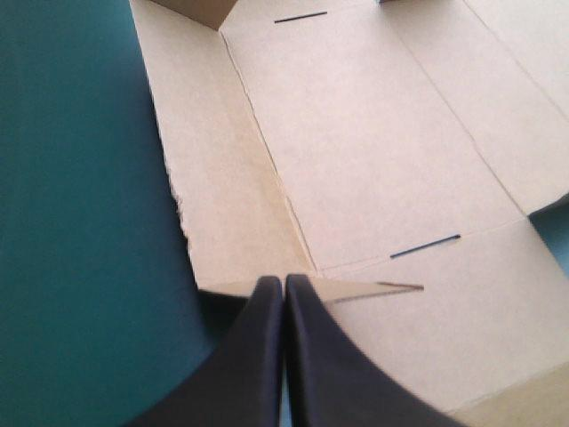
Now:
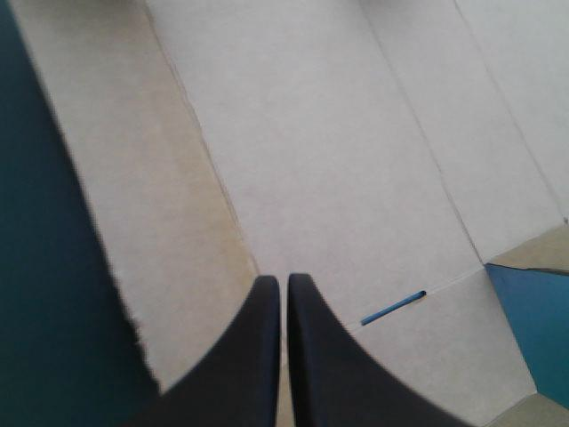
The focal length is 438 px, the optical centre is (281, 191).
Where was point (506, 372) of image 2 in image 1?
[566, 322]
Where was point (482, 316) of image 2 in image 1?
[529, 264]
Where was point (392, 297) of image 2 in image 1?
[424, 238]
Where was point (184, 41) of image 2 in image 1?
[246, 55]
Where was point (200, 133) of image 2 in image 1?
[253, 111]
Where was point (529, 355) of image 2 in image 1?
out of view
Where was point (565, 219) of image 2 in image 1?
out of view
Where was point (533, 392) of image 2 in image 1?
out of view
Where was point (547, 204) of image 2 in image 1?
out of view
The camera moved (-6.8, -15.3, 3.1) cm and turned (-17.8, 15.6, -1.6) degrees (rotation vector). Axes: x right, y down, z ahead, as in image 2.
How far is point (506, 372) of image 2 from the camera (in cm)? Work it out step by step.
In image 1: (566, 322)
Lens distortion: small
Without the rotation = (566, 322) rotated by (17.8, -15.6, 1.6) degrees = (409, 180)
Shift in y = 180 - 372 = -192 px
Pixels from centre = 180 - 191 = -11 px
Depth = (focal length * move down - pixels from centre * move ahead) / shift = (438 * (-15.3) - (-11) * 3.1) / (-192) = (-6701.4 - (-34.1)) / (-192) = -6667.3 / (-192) = 34.7 cm
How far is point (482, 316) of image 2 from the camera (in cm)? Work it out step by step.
In image 1: (529, 264)
Lens distortion: small
Without the rotation = (529, 264) rotated by (17.8, -15.6, 1.6) degrees = (388, 130)
Shift in y = 130 - 316 = -186 px
Pixels from centre = 130 - 191 = -61 px
Depth = (focal length * move down - pixels from centre * move ahead) / shift = (438 * (-15.3) - (-61) * 3.1) / (-186) = (-6701.4 - (-189.1)) / (-186) = -6512.3 / (-186) = 35.0 cm
